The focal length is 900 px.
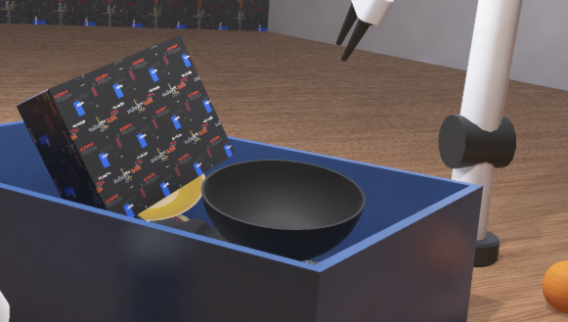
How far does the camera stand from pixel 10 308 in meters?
0.904

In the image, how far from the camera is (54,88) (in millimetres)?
908

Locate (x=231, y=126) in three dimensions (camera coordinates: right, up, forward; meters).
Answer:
(-0.131, 0.085, 2.232)

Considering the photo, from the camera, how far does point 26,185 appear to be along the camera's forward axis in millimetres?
1234

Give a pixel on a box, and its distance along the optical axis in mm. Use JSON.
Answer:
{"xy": [128, 130], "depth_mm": 968}

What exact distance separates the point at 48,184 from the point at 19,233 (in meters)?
0.396

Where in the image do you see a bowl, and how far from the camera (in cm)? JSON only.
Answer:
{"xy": [283, 207], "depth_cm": 102.8}

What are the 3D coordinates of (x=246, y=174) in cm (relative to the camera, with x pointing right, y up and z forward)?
(-4.2, -1.6, 102.3)

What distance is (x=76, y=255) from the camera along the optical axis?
846 mm

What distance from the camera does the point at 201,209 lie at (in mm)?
1253

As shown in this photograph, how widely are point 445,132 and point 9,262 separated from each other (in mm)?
666

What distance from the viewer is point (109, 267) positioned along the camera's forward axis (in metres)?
0.827

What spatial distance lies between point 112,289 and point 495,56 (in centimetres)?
65.9

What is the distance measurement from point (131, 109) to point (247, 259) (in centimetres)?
30.3

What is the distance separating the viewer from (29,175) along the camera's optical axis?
1.236 m

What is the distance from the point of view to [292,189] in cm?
103.3
